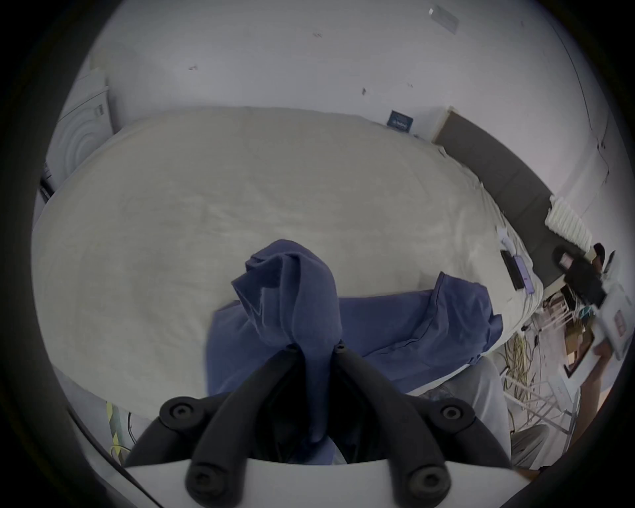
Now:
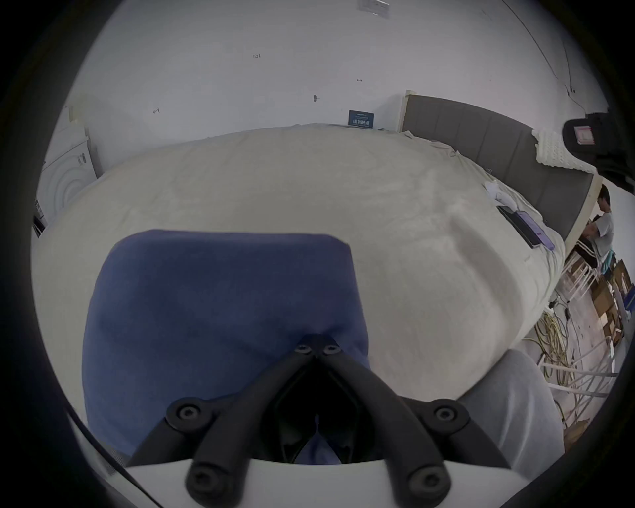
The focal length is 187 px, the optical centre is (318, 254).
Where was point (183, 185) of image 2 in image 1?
[269, 187]
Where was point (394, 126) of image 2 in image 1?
[428, 135]
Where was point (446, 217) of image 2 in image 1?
[467, 263]
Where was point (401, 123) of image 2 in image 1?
[436, 134]
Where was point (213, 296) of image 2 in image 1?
[366, 322]
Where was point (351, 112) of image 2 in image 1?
[393, 113]
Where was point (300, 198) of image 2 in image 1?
[385, 235]
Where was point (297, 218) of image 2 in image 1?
[388, 257]
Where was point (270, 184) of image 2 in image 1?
[359, 212]
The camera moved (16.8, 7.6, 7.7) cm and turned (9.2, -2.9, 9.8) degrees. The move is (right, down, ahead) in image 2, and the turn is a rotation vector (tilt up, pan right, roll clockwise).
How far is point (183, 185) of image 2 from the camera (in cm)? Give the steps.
Same point in image 1: (269, 187)
Lens distortion: too large to triangulate
Depth ≈ 28.8 cm
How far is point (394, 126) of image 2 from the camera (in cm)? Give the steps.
Same point in image 1: (428, 135)
Lens distortion: too large to triangulate
Depth ≈ 104.2 cm
